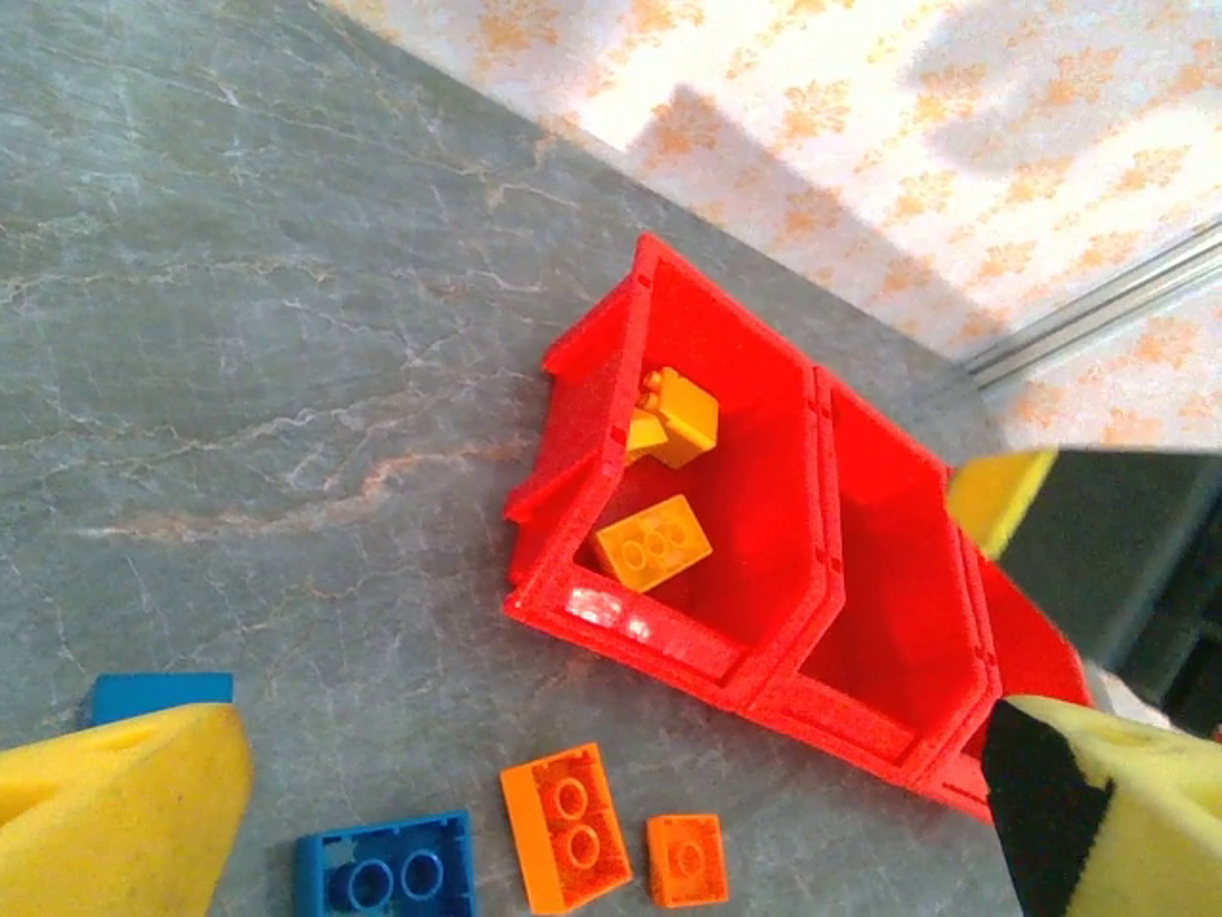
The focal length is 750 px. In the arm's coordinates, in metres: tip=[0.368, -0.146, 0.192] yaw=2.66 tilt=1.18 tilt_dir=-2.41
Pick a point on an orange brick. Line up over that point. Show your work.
Orange brick: at (558, 793)
Where the gripper would land: (208, 862)
Error right in the picture ≈ 0.102 m
Error up in the picture ≈ 0.026 m
Picture right, in the arm's axes = (cos(yaw), sin(yaw)) = (cos(2.66), sin(2.66)) = (-0.886, 0.463)
Picture up, in the arm's axes = (-sin(yaw), cos(yaw)) = (-0.463, -0.886)
Move = error right · picture right + error up · picture up = 0.102 · (-0.886, 0.463) + 0.026 · (-0.463, -0.886) = (-0.102, 0.024) m
New position = tip + move = (0.368, -0.146) + (-0.102, 0.024) = (0.266, -0.122) m
Length of the move = √((-0.102)² + 0.024²) = 0.105 m
Lined up already (within 0.02 m)? 0.105 ≥ 0.02, so no
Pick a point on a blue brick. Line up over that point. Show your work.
Blue brick: at (401, 868)
Where the gripper would land: (208, 862)
Error right in the picture ≈ 0.048 m
Error up in the picture ≈ 0.000 m
Picture right, in the arm's axes = (cos(yaw), sin(yaw)) = (cos(2.66), sin(2.66)) = (-0.886, 0.463)
Picture up, in the arm's axes = (-sin(yaw), cos(yaw)) = (-0.463, -0.886)
Move = error right · picture right + error up · picture up = 0.048 · (-0.886, 0.463) + 0.000 · (-0.463, -0.886) = (-0.043, 0.022) m
New position = tip + move = (0.368, -0.146) + (-0.043, 0.022) = (0.325, -0.124) m
Length of the move = √((-0.043)² + 0.022²) = 0.048 m
Lined up already (within 0.02 m)? 0.048 ≥ 0.02, so no
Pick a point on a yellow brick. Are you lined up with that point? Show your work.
Yellow brick: at (652, 545)
Where the gripper would land: (208, 862)
Error right in the picture ≈ 0.146 m
Error up in the picture ≈ 0.136 m
Picture right, in the arm's axes = (cos(yaw), sin(yaw)) = (cos(2.66), sin(2.66)) = (-0.886, 0.463)
Picture up, in the arm's axes = (-sin(yaw), cos(yaw)) = (-0.463, -0.886)
Move = error right · picture right + error up · picture up = 0.146 · (-0.886, 0.463) + 0.136 · (-0.463, -0.886) = (-0.192, -0.053) m
New position = tip + move = (0.368, -0.146) + (-0.192, -0.053) = (0.176, -0.199) m
Length of the move = √((-0.192)² + (-0.053)²) = 0.199 m
Lined up (within 0.02 m)? 0.199 ≥ 0.02, so no
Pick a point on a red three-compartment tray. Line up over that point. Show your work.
Red three-compartment tray: at (783, 612)
Where the gripper would land: (208, 862)
Error right in the picture ≈ 0.185 m
Error up in the picture ≈ 0.101 m
Picture right, in the arm's axes = (cos(yaw), sin(yaw)) = (cos(2.66), sin(2.66)) = (-0.886, 0.463)
Picture up, in the arm's axes = (-sin(yaw), cos(yaw)) = (-0.463, -0.886)
Move = error right · picture right + error up · picture up = 0.185 · (-0.886, 0.463) + 0.101 · (-0.463, -0.886) = (-0.211, -0.004) m
New position = tip + move = (0.368, -0.146) + (-0.211, -0.004) = (0.157, -0.150) m
Length of the move = √((-0.211)² + (-0.004)²) = 0.211 m
Lined up already (within 0.02 m)? 0.211 ≥ 0.02, so no
